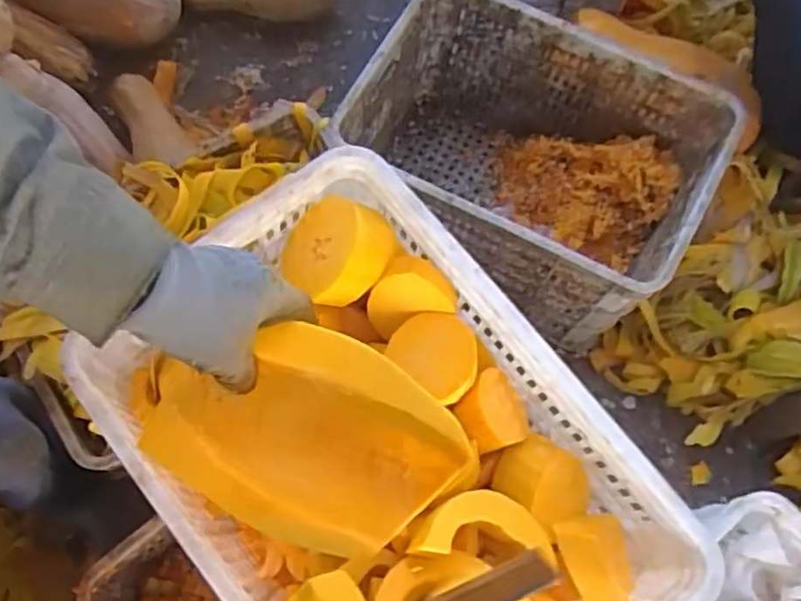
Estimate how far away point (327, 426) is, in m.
0.438
